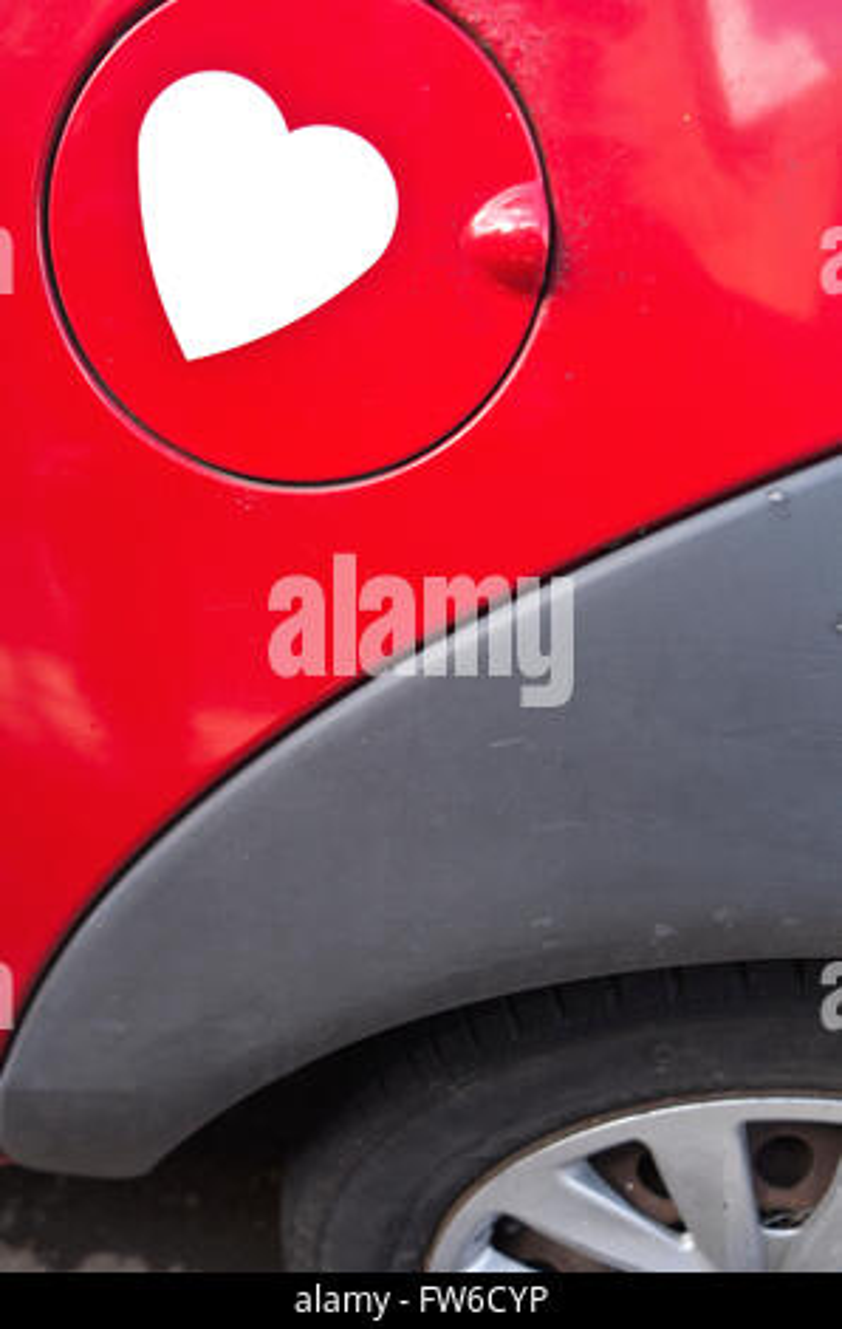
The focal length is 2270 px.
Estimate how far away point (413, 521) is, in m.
0.891
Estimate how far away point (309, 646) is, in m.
0.909
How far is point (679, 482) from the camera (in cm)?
87.6
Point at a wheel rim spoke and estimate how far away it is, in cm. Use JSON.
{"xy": [597, 1222], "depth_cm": 104.1}
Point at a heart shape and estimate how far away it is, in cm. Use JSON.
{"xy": [252, 210], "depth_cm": 86.3}
